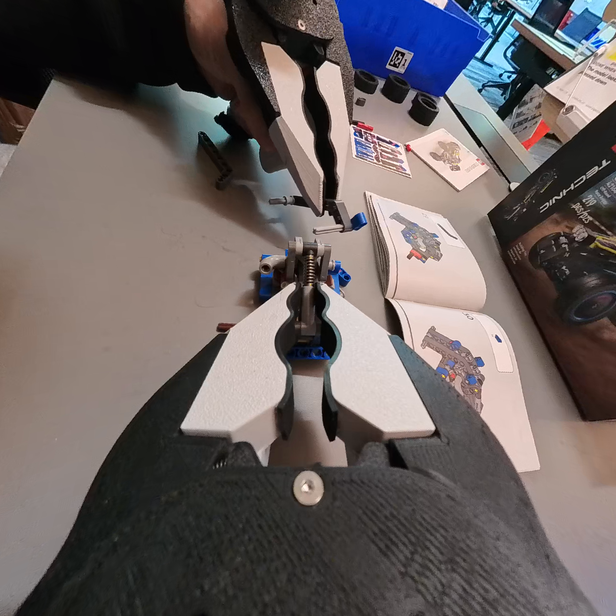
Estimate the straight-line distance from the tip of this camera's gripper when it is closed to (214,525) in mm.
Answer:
121

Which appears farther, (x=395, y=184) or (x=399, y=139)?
(x=399, y=139)

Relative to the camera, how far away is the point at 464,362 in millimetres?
199

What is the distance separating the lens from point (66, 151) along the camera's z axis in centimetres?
18.8

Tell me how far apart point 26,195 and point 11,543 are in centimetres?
18.5

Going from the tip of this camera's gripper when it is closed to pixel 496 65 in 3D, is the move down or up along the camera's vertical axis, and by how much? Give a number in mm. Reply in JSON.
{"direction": "up", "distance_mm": 4014}

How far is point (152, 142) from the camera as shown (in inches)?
8.63

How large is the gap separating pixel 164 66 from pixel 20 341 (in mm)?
235

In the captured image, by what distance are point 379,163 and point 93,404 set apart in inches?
14.24

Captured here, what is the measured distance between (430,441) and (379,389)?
0.02 meters

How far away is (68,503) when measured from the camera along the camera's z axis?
108 mm

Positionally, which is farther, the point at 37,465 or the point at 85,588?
the point at 37,465

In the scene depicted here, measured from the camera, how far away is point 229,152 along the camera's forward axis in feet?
0.80

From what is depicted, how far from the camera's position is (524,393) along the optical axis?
0.722 feet

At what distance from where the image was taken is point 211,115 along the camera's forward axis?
26.3 centimetres

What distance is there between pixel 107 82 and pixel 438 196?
37.1 centimetres

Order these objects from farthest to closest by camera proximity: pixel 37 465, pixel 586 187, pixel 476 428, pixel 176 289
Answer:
pixel 586 187 > pixel 176 289 > pixel 37 465 > pixel 476 428

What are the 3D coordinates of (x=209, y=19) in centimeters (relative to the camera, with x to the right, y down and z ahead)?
(-6.7, -19.5, 17.5)

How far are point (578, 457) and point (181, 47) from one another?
1.467 feet

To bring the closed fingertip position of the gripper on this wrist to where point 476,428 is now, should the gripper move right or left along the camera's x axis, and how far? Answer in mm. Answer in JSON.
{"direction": "right", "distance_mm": 42}

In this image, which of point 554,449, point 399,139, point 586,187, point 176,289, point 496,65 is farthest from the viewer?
point 496,65

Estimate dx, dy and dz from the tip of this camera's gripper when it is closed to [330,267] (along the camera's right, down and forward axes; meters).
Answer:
(0.015, -0.013, 0.018)

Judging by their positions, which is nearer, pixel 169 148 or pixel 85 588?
pixel 85 588

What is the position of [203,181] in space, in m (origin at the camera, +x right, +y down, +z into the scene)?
(-0.088, -0.106, 0.217)

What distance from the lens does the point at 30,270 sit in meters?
0.14

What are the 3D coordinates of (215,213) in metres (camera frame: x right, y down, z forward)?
(-0.074, -0.075, 0.205)

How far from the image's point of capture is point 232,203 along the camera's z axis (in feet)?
0.71
